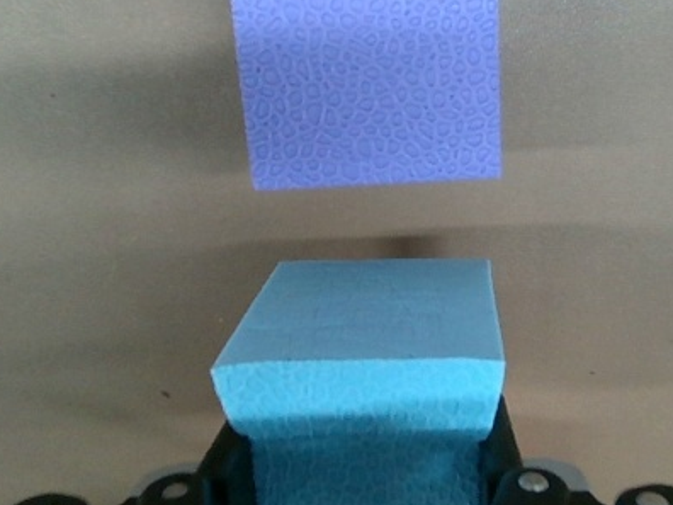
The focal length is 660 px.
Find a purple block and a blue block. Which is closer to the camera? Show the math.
Purple block: pixel (364, 19), depth ≈ 14.9 cm
Blue block: pixel (361, 369), depth ≈ 12.8 cm
Compare the depths: 12.8 < 14.9
Closer to the camera: blue block
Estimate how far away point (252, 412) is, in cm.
13.2
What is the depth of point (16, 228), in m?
0.23
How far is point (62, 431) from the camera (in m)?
0.25
